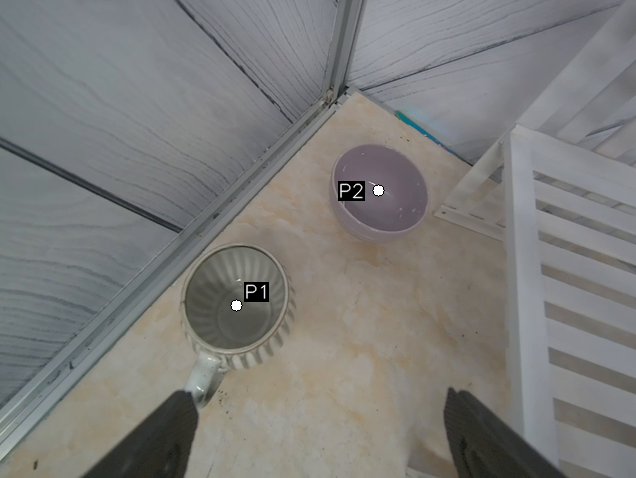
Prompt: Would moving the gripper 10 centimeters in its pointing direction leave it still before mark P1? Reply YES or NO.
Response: YES.

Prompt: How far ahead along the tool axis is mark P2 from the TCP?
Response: 29.0 centimeters from the fingertips.

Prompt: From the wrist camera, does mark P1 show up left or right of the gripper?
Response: It's left for mark P1.

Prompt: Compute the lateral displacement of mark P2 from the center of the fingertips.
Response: 8.6 centimeters right, roughly.

